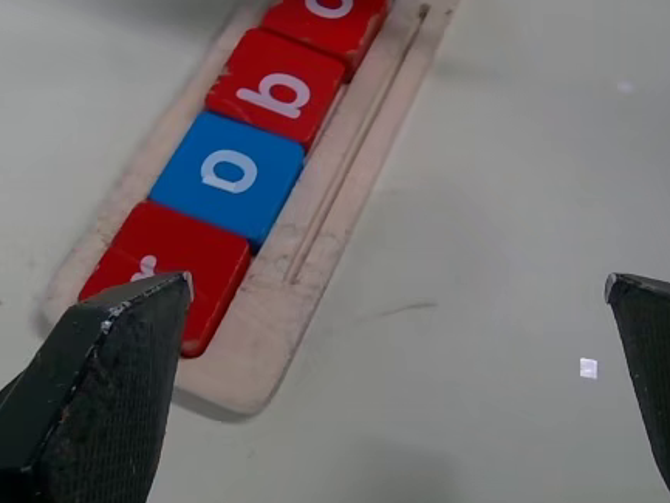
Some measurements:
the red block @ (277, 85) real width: 3.1cm
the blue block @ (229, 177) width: 3.1cm
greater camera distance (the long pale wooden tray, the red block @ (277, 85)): the red block
